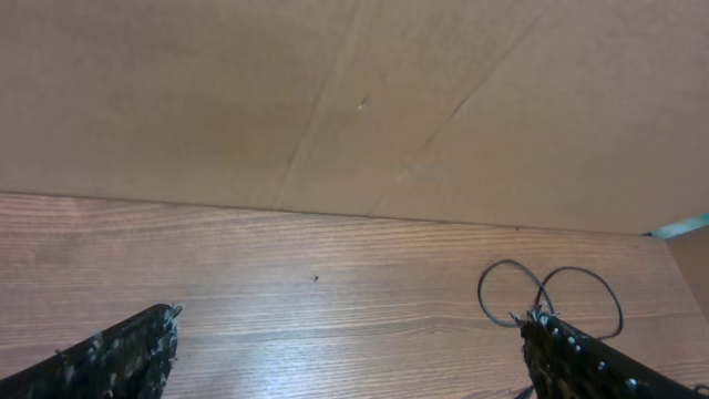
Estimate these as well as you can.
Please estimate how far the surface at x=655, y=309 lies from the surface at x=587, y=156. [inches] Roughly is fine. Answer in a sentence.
From the surface at x=655, y=309 to the surface at x=587, y=156 it is 18 inches.
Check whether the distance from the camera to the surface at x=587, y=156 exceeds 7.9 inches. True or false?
True
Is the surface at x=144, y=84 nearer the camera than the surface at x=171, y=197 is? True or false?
True
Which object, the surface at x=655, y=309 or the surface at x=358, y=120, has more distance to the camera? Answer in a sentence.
Of the surface at x=655, y=309 and the surface at x=358, y=120, the one farther from the camera is the surface at x=655, y=309.
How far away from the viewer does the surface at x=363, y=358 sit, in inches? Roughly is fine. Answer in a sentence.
In this image, the depth of the surface at x=363, y=358 is roughly 18 inches.
